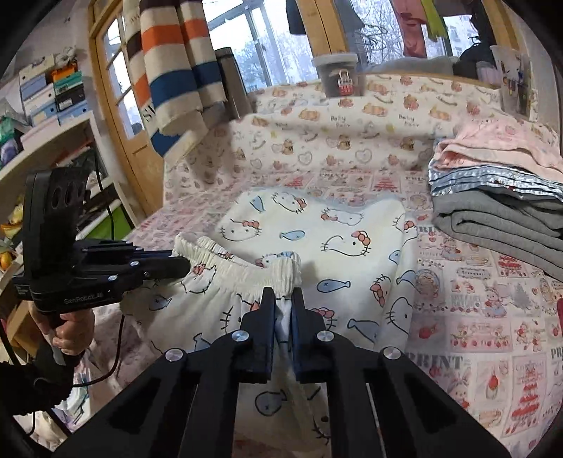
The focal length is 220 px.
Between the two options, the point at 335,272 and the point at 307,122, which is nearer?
the point at 335,272

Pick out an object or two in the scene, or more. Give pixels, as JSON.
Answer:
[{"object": "bed", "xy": [475, 317]}]

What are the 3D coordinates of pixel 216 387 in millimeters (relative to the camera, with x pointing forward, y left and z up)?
(53, 20, -46)

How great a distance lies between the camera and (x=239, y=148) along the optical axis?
0.512m

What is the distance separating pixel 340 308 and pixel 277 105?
0.526 meters

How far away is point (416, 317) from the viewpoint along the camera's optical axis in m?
0.145

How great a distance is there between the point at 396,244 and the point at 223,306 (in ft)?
0.555

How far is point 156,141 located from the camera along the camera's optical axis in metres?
0.444

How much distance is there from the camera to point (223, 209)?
39.7 centimetres

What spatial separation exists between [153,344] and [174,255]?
0.084m

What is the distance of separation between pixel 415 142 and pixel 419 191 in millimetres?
104

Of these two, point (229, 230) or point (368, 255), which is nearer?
point (368, 255)

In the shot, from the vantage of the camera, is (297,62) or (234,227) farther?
(297,62)

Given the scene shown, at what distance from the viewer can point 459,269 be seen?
0.538 feet

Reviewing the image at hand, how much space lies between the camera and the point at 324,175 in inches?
16.33

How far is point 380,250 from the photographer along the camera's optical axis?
19.7cm

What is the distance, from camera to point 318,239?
239 millimetres

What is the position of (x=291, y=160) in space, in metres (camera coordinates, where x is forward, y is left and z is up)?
(0.475, -0.021, 0.177)
